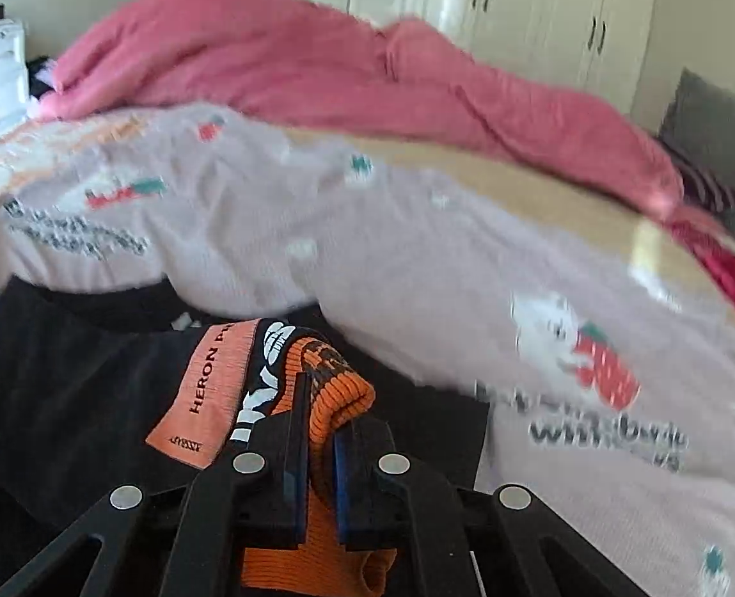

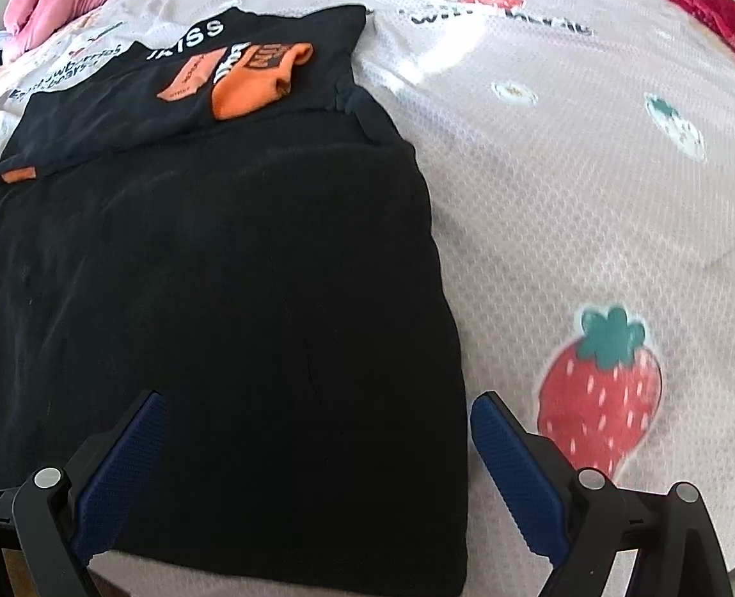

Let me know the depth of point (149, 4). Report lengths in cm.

43.9

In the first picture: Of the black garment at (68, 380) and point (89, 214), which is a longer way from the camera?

point (89, 214)

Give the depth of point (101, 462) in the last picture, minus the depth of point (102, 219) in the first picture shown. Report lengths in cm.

-29.4

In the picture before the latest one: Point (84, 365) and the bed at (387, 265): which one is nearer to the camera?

point (84, 365)

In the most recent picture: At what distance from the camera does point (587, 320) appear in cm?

14.0

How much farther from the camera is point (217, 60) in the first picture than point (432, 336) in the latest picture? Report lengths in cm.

61.6

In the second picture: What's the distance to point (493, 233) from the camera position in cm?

16.8

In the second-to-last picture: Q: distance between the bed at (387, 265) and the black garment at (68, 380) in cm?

31.4

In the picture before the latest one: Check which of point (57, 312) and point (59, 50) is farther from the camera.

point (59, 50)

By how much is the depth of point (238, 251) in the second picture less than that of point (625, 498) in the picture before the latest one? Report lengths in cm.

6.5

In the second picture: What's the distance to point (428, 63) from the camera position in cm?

26.0

